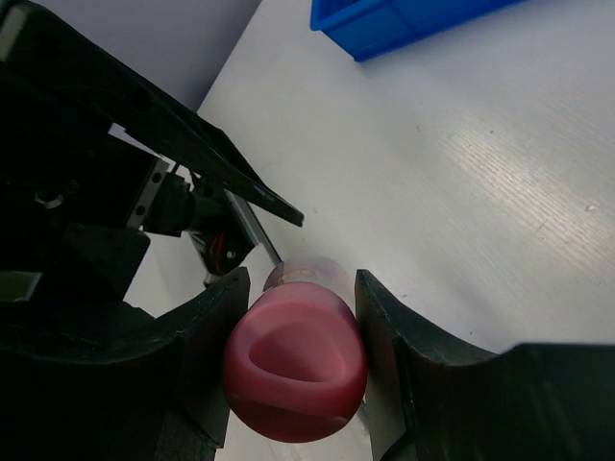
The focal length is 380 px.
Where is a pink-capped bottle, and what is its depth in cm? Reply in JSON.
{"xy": [293, 360], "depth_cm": 9.8}
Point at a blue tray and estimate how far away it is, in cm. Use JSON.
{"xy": [368, 28], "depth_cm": 41.0}
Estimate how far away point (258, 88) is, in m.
0.613
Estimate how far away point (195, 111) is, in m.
0.779
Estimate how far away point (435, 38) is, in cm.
41.0
